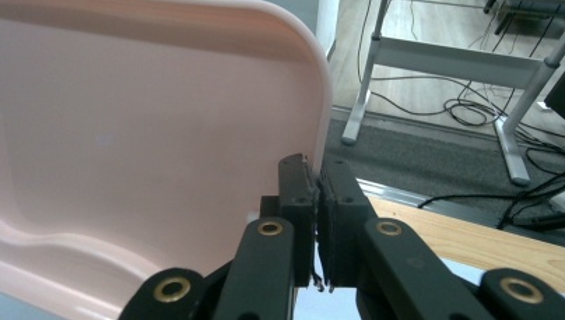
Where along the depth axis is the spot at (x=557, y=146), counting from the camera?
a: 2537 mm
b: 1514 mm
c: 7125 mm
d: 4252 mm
b

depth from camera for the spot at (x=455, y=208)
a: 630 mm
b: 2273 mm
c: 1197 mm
c

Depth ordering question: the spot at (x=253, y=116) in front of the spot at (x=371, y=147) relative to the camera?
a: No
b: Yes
b

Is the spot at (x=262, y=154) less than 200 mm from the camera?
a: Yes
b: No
a

